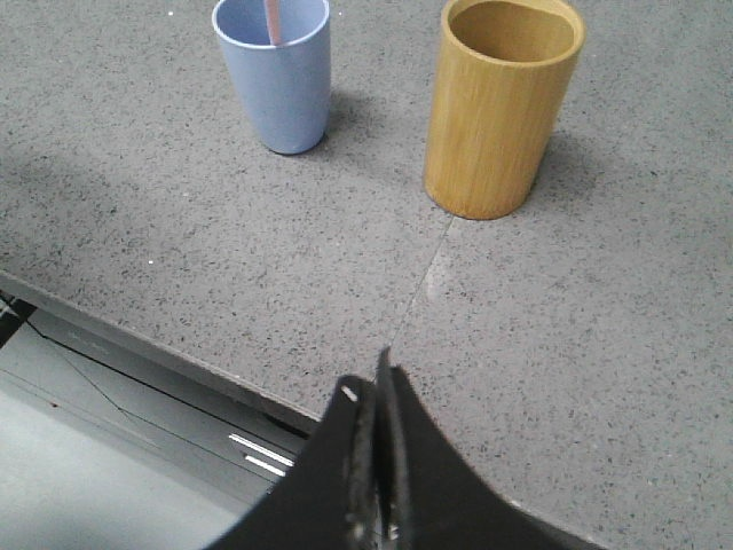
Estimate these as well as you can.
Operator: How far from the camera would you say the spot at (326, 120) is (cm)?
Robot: 45.1
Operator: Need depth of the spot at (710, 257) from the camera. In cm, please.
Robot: 38.8
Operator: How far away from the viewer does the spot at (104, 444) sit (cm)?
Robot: 125.0
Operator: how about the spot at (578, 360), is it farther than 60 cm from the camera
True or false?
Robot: false
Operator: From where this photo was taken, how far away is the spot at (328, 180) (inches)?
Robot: 17.1
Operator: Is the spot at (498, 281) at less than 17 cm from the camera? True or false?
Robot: false
